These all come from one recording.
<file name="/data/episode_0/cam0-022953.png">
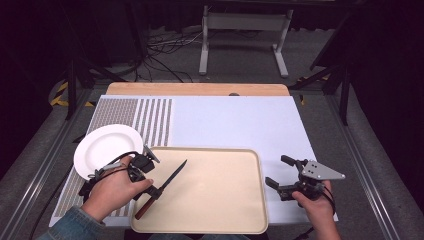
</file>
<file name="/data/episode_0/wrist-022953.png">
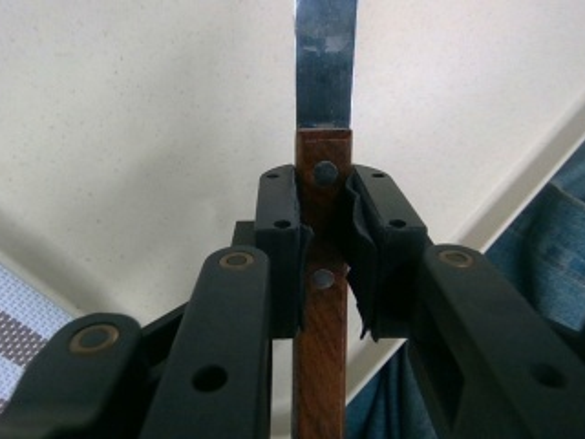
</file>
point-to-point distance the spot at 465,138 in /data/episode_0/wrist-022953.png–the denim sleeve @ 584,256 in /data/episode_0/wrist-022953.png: 9.8 centimeters.
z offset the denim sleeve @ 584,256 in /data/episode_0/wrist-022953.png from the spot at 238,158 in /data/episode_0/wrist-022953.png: 6.5 centimeters.
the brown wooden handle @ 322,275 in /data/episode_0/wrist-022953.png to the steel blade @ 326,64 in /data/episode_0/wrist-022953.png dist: 5.0 centimeters.
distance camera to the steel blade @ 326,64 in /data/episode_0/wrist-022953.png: 8.9 centimeters.
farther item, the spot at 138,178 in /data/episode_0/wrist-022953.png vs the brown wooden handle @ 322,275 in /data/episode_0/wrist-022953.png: The spot at 138,178 in /data/episode_0/wrist-022953.png.
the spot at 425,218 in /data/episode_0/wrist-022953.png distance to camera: 17.7 centimeters.
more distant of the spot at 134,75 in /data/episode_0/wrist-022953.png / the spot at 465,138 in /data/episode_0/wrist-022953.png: The spot at 465,138 in /data/episode_0/wrist-022953.png.
